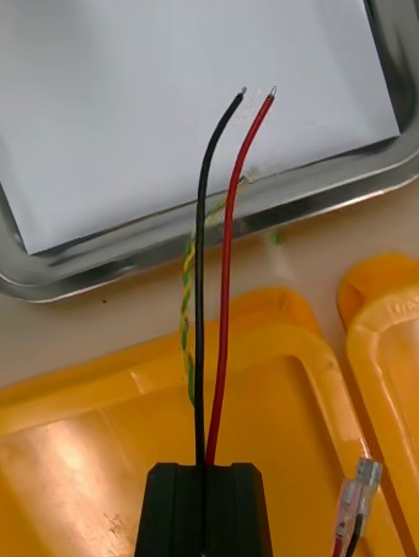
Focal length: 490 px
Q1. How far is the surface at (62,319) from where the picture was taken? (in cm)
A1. It's about 30 cm away.

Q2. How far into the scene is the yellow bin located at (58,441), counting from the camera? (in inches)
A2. The depth is 13 in.

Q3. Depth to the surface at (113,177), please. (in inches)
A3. Its depth is about 10 in.

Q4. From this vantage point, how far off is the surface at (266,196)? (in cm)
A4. Roughly 24 cm.

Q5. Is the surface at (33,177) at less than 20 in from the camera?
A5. Yep

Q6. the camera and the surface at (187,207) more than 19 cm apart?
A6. Yep

